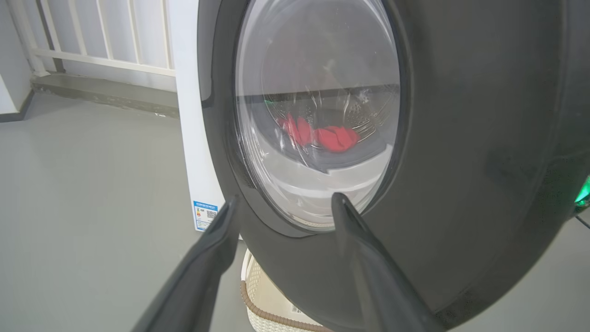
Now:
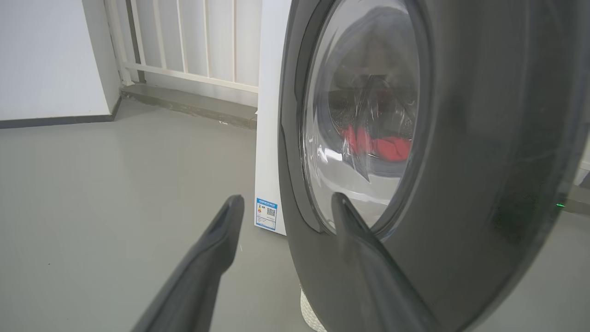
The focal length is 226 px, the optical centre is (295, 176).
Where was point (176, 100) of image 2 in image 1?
[102, 92]
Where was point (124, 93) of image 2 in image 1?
[37, 85]
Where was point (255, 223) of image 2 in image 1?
[196, 227]
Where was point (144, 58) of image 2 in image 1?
[59, 44]
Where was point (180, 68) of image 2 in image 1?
[104, 54]
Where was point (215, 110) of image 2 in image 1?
[149, 101]
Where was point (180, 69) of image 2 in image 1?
[104, 55]
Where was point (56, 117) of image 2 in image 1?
out of view
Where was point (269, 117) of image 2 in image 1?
[192, 109]
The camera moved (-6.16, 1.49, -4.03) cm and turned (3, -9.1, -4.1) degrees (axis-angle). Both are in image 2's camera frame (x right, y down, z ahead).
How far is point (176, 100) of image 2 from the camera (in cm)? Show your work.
In image 1: (102, 92)
Lens distortion: too large to triangulate
Depth ≈ 122.3 cm
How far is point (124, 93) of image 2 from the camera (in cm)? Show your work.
In image 1: (37, 85)
Lens distortion: too large to triangulate
Depth ≈ 125.5 cm
